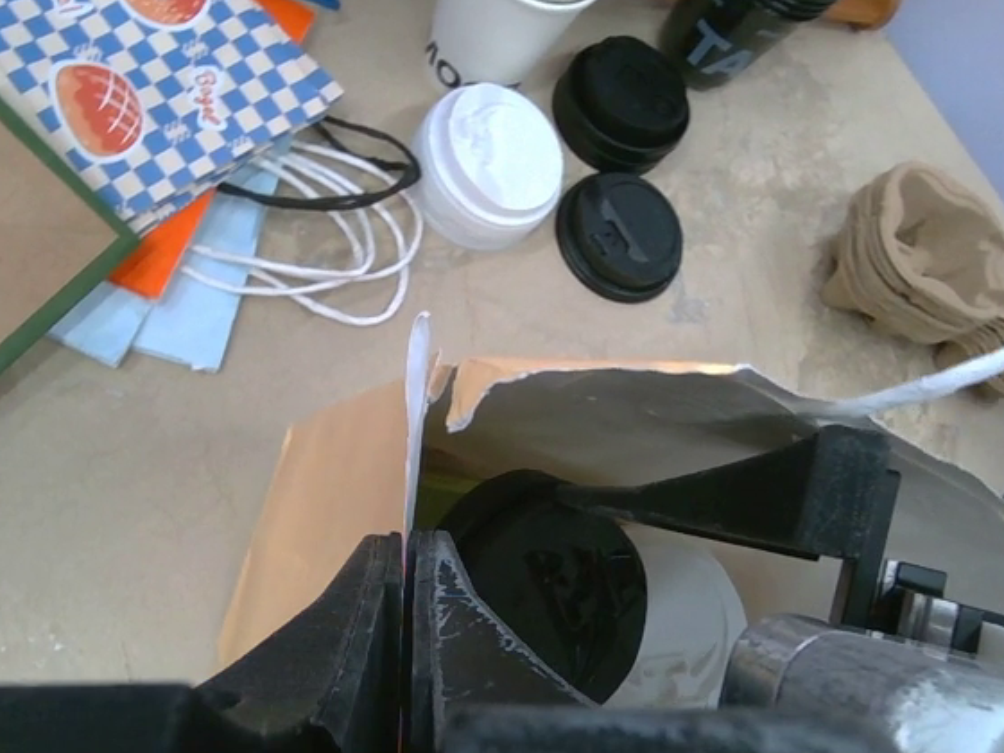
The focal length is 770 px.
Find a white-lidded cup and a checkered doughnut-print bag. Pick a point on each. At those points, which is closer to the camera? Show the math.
White-lidded cup: at (484, 142), depth ≈ 43.5 cm
Checkered doughnut-print bag: at (167, 79), depth ≈ 39.2 cm
Comparison: 39.2 < 43.5
Closer to the camera: checkered doughnut-print bag
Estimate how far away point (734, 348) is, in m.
0.518
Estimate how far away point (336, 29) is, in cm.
47.3
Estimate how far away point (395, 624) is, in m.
0.102
